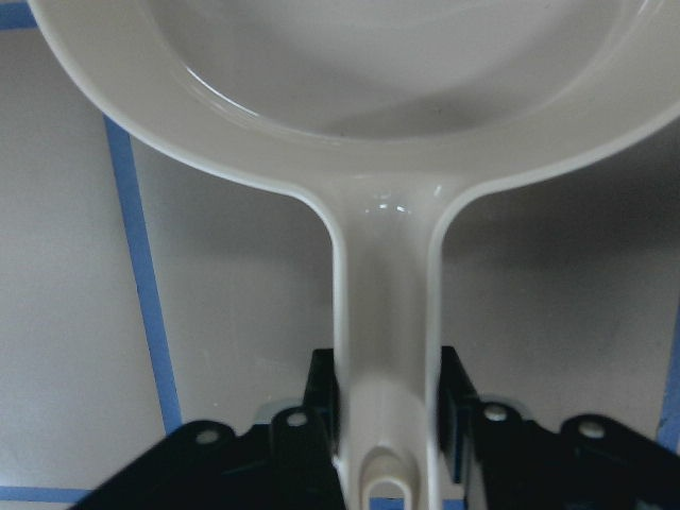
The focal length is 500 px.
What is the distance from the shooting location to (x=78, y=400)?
9.77 inches

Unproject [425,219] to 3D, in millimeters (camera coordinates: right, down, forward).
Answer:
(24, -10, 152)

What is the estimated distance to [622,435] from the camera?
0.101 m

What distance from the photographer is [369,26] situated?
7.19 inches

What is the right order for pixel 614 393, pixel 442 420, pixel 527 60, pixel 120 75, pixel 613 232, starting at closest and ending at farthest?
pixel 442 420, pixel 120 75, pixel 527 60, pixel 613 232, pixel 614 393

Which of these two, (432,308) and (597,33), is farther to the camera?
(597,33)

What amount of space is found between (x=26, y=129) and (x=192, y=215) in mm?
78

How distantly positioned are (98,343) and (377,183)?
0.540ft

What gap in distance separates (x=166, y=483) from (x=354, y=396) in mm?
72

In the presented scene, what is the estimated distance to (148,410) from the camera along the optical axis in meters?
0.247

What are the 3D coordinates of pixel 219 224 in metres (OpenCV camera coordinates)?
(-0.056, -0.012, 0.215)

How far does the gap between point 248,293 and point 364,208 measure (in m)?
0.088

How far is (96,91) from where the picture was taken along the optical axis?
144 mm

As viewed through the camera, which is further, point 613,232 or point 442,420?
point 613,232

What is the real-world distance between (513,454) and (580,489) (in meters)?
0.013

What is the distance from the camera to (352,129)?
0.636ft

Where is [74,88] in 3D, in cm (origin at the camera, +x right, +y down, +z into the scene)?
(-11.1, -6.7, 20.2)

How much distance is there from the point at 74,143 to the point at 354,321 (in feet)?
0.475

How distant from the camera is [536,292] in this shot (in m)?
0.214

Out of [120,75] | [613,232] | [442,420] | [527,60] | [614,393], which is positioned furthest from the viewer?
[614,393]

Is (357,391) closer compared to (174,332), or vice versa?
(357,391)

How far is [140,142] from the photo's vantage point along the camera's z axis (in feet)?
0.679

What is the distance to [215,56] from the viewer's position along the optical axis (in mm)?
188
